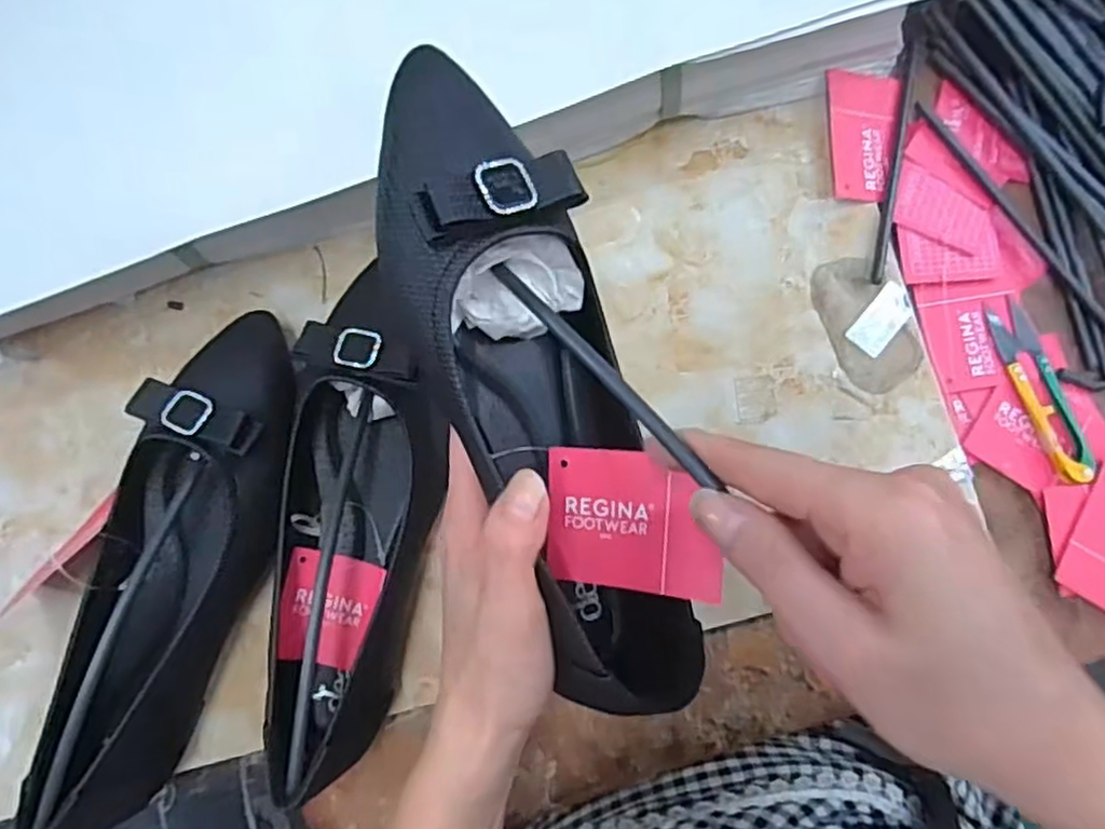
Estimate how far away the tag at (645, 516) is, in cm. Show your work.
Opposite edges: (545, 554), (721, 555)
Actual size across the view: about 6.9 cm
Apparent size = sqrt((721 - 545)^2 + (555 - 554)^2) = 176 px
Focal length: about 740 px
Depth = focal length * actual size / apparent size = 740 * 6.9 / 176 = 29.0 cm
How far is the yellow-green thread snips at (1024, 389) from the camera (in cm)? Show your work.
Opposite edges: (995, 311), (1079, 485)
Actual size across the view: about 10.2 cm
Apparent size = sqrt((1079 - 995)^2 + (485 - 311)^2) = 193 px
Depth = focal length * actual size / apparent size = 740 * 10.2 / 193 = 39.1 cm
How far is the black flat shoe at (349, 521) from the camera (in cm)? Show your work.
Opposite edges: (369, 262), (326, 789)
Actual size across the view: about 26.4 cm
Apparent size = sqrt((369 - 326)^2 + (789 - 262)^2) = 529 px
Depth = focal length * actual size / apparent size = 740 * 26.4 / 529 = 36.9 cm
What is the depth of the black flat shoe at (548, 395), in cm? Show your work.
Opposite edges: (434, 46), (607, 712)
Actual size across the view: about 26.2 cm
Apparent size = sqrt((607 - 434)^2 + (712 - 46)^2) = 688 px
Depth = focal length * actual size / apparent size = 740 * 26.2 / 688 = 28.2 cm
